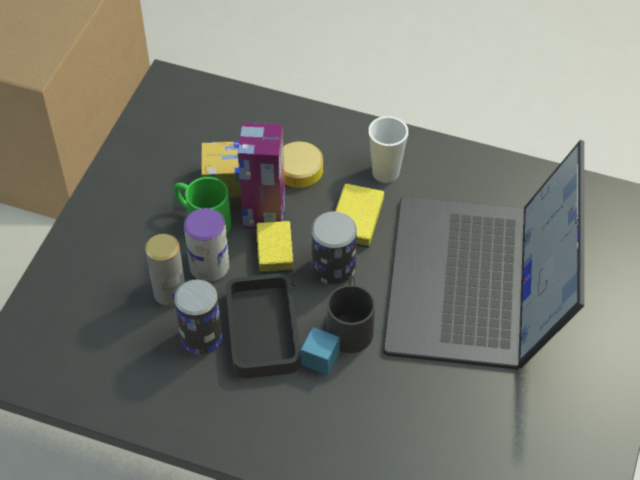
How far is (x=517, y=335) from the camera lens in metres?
2.014

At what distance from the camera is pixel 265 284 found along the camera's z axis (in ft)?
6.793

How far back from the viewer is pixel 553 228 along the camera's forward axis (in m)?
2.012

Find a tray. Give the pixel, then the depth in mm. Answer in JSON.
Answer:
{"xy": [263, 326], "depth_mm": 2036}

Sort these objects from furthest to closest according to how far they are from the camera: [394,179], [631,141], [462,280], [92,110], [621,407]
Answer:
[631,141] > [92,110] > [394,179] > [462,280] > [621,407]

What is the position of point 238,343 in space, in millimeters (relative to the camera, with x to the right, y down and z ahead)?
(-131, 166, 2016)

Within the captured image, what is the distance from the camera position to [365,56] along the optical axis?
145.87 inches

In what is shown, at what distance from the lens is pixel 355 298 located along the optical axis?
2011 mm

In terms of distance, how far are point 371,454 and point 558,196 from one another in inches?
20.44

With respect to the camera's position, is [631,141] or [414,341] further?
[631,141]

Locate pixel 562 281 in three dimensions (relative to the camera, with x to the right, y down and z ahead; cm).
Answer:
(37.0, 6.3, 191.1)

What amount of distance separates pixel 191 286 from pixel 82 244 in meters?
0.296

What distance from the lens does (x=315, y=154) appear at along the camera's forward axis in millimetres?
2217

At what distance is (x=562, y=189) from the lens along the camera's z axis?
6.646 ft

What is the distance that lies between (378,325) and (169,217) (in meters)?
0.421

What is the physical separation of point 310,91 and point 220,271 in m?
1.621

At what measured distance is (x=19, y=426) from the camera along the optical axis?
296.1 cm

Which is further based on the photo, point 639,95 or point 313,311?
point 639,95
